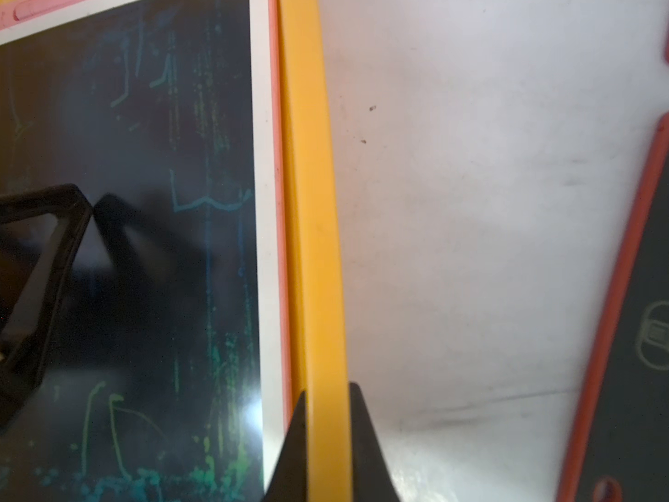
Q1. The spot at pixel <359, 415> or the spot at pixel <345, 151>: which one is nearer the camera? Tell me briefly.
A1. It looks like the spot at pixel <359, 415> is nearer.

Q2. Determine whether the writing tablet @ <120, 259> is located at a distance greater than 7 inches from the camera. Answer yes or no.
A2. no

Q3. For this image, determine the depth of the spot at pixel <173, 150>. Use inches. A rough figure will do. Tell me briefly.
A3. The depth is 5 inches.

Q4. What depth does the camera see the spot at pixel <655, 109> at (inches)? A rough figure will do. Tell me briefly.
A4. Estimated at 4 inches.

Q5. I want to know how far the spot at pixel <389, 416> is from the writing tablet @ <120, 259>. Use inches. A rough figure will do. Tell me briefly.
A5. roughly 5 inches

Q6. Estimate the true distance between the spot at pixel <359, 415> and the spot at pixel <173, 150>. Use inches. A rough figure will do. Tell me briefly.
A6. About 4 inches.

